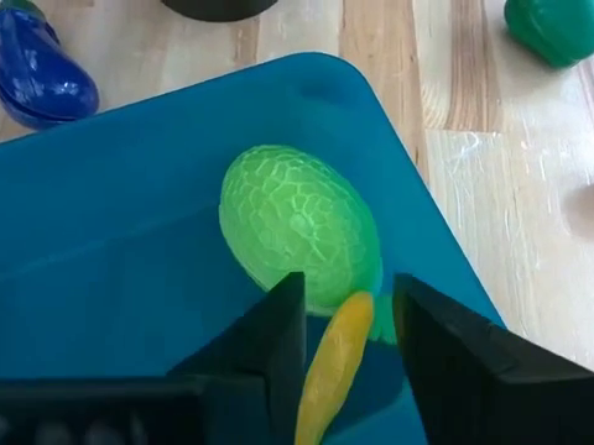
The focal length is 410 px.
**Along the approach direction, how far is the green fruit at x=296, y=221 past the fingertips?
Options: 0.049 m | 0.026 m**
0.026 m

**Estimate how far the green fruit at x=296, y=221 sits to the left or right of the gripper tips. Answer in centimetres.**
1.8 cm left

